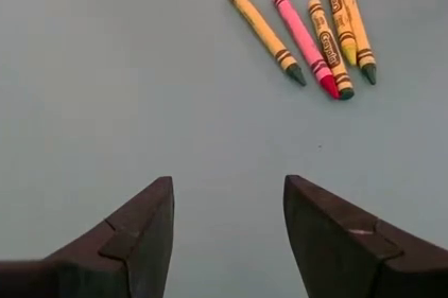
If the gripper moved a little to the right in this view, would it get closer to the red crayon at column 321, row 70? Answer in JSON.
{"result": "yes"}
To get the yellow-orange crayon at column 365, row 55 sliding toward the yellow crayon at column 283, row 56, which side of it do I hit, right or left, camera view? Answer in JSON.
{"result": "right"}
Seen by the camera, which item is not farther right, the yellow-orange crayon at column 365, row 55 or the yellow crayon at column 283, row 56? Answer in JSON.
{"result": "the yellow crayon"}
